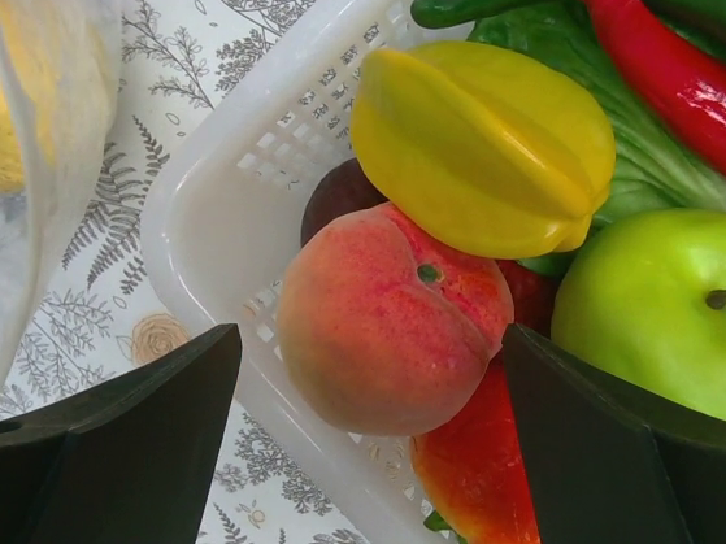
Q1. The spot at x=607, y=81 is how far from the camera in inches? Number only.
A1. 6.2

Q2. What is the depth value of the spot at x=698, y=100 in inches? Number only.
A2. 5.5

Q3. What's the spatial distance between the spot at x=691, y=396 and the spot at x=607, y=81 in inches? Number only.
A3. 3.8

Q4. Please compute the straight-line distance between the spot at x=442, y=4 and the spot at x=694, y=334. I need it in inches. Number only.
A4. 4.8

